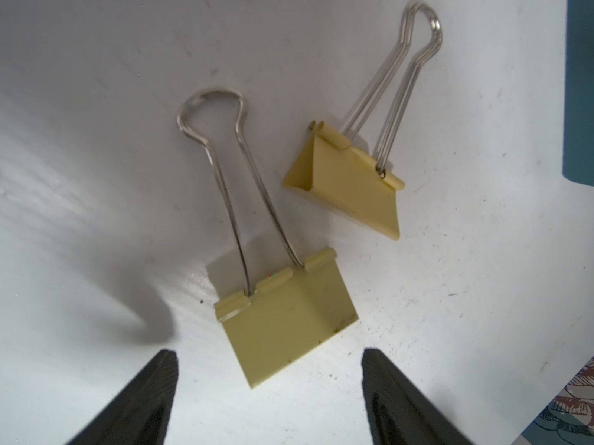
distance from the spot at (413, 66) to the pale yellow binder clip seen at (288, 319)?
My estimate is 10.7 cm.
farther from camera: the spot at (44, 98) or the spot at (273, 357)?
The spot at (273, 357) lies farther out.
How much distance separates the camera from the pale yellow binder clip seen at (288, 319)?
9.8 cm from the camera.
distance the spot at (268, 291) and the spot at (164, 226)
About 4.4 cm, straight-line.
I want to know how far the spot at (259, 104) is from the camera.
About 8.3 cm.
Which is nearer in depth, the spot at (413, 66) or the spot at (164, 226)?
The spot at (164, 226) is closer.
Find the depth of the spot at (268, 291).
9.5 cm, roughly.
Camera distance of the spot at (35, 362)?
Roughly 7.8 cm from the viewpoint.
